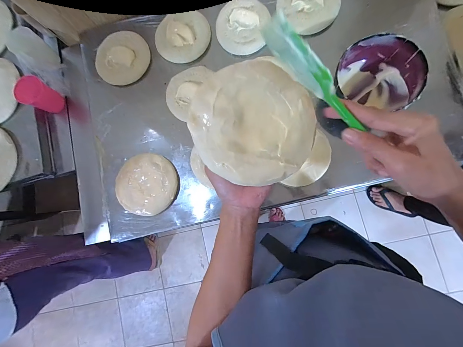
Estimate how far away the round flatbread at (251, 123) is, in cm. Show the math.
Opposite edges: (187, 122), (316, 122)
Real size ~ 15.0 cm
Size in the image = 316 - 187 = 129 px
Focal length ~ 220 px
Distance = focal length * real size / size in the image = 220 * 15.0 / 129 = 25.6 cm
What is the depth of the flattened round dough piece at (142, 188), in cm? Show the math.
Opposite edges: (115, 184), (178, 184)
Real size ~ 15.8 cm
Size in the image = 178 - 115 = 63 px
Distance = focal length * real size / size in the image = 220 * 15.8 / 63 = 55.2 cm
